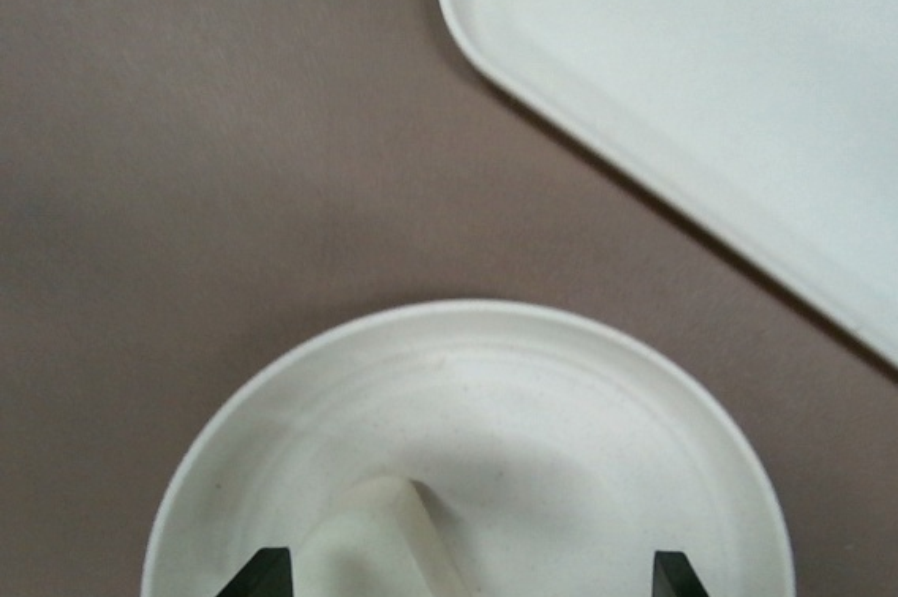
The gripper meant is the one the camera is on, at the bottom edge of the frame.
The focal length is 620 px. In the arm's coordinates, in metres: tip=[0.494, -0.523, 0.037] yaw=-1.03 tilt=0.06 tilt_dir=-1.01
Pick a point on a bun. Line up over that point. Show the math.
Bun: at (396, 593)
Spot straight below the gripper: (472, 533)
Gap right in the image ≈ -0.021 m
Gap up in the image ≈ -0.002 m
Image right, in the arm's axes = (cos(yaw), sin(yaw)) = (cos(-1.03), sin(-1.03)) = (0.515, -0.857)
Image up, in the arm's axes = (-sin(yaw), cos(yaw)) = (0.857, 0.515)
Move = gap right × image right + gap up × image up = -0.021 × (0.515, -0.857) + (-0.002) × (0.857, 0.515) = (-0.013, 0.017) m
New position = tip + move = (0.494, -0.523) + (-0.013, 0.017) = (0.481, -0.506) m
Distance to move = √((-0.013)² + 0.017²) = 0.021 m
Lined up before moving (within 0.02 m)? 0.021 ≥ 0.02, so no
